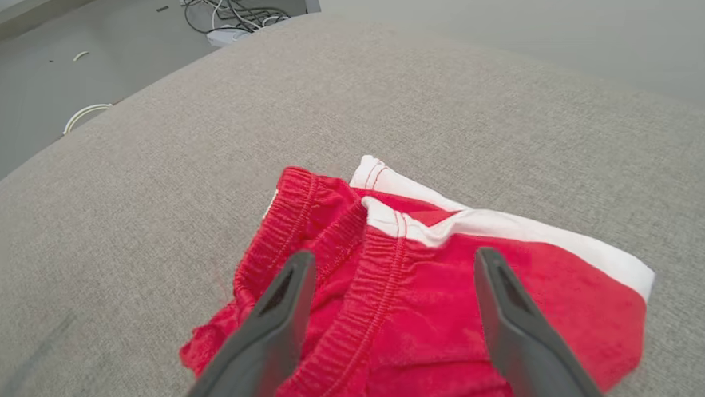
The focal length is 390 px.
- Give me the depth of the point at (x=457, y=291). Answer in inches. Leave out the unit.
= 5.8
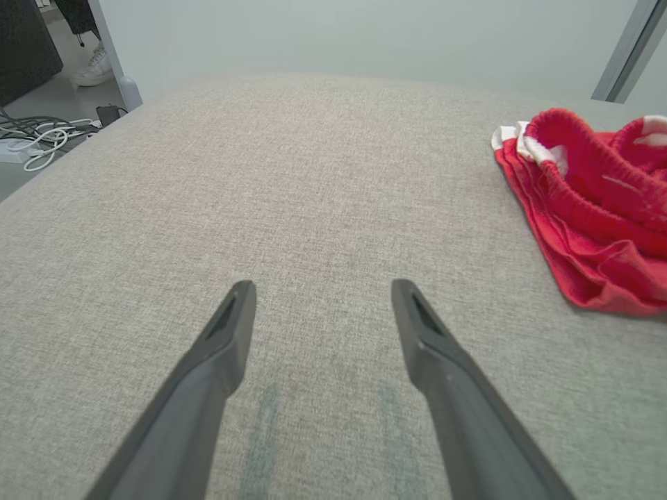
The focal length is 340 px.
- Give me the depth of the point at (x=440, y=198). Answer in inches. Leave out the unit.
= 8.4
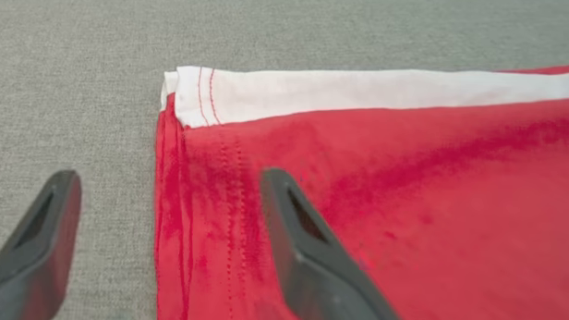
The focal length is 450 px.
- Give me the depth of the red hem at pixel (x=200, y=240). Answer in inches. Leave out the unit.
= 6.0
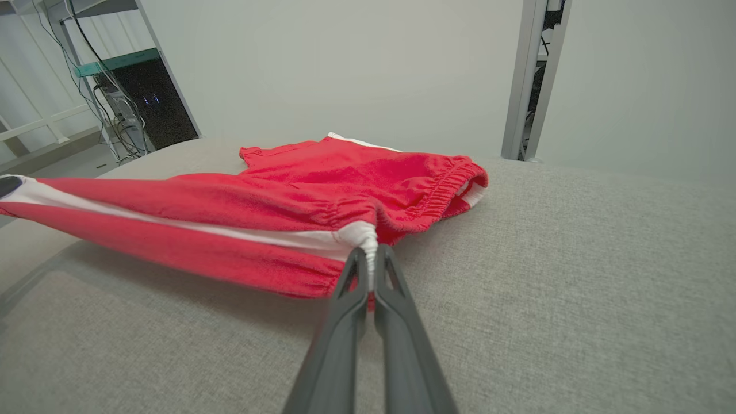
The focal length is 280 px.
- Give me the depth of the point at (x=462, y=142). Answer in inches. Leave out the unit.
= 24.3
